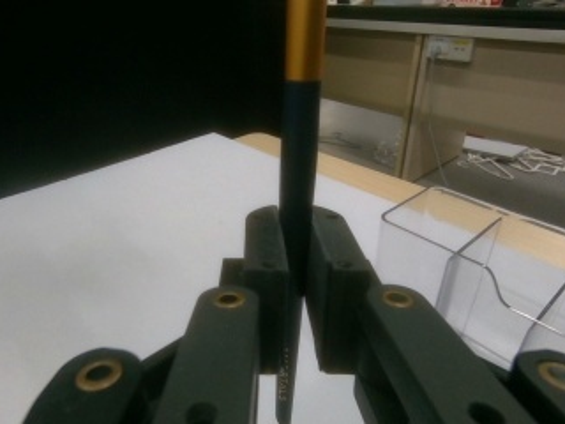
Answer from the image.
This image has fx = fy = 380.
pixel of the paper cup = Not in the image.
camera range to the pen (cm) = 9.1
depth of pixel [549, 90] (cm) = 129.4
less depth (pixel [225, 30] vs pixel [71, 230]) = pixel [71, 230]
